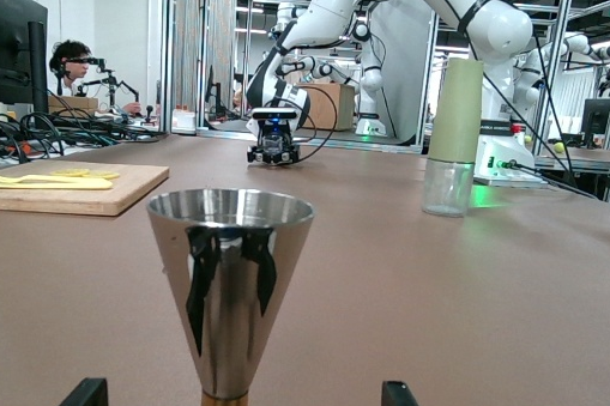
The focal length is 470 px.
(1) Depth estimate for the monitor at pixel (4, 23), please. Round it. Use a full sentence.
Solution: The monitor at pixel (4, 23) appears at a camera distance of 1.25m.
(2) How wide does the bottle at pixel (448, 175) measure? Round it. Use a full sentence.
Solution: To grasp the bottle at pixel (448, 175), the gripper must open about 0.07m.
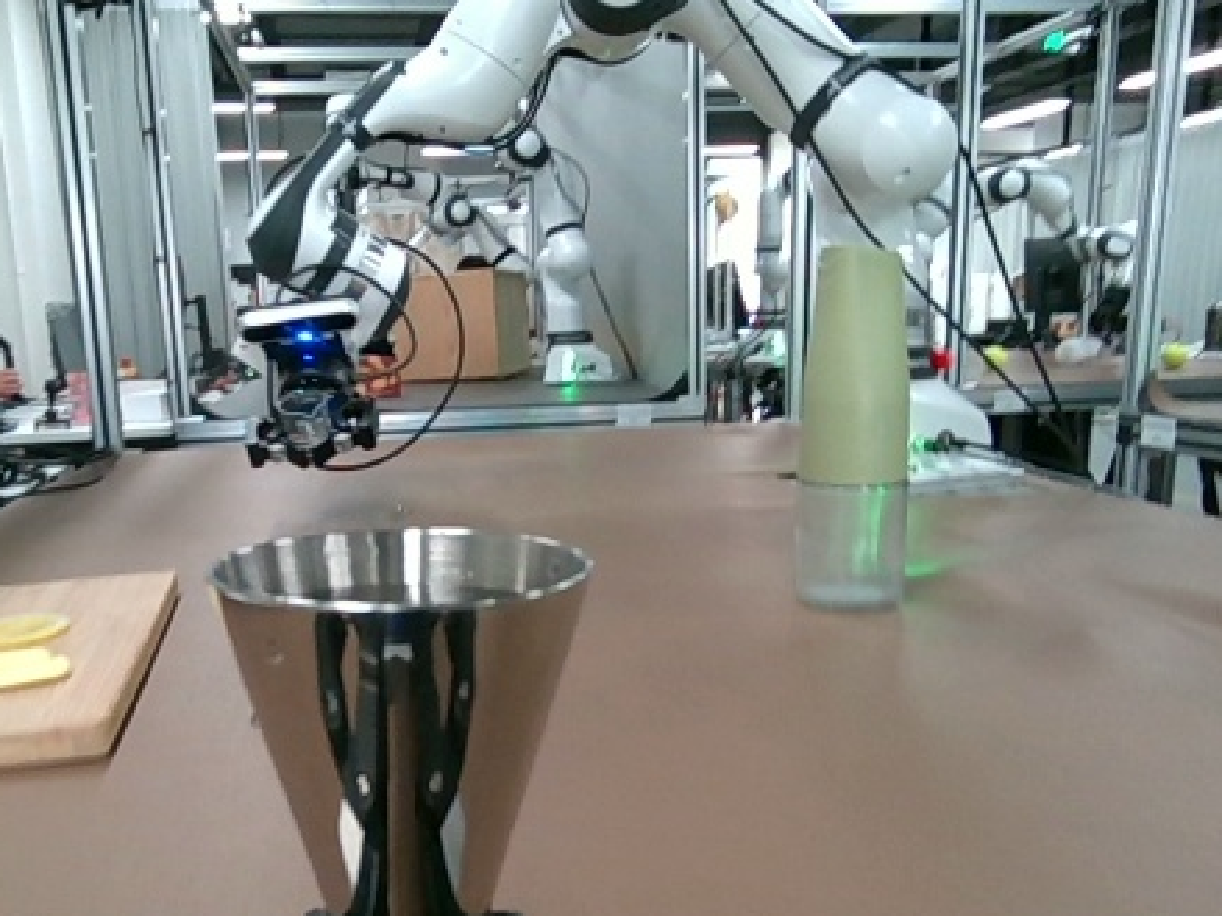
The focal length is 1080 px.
(3) Depth estimate for the bottle at pixel (855, 368), please. Round it. Use a full sentence.
Solution: The bottle at pixel (855, 368) appears at a camera distance of 0.68m.
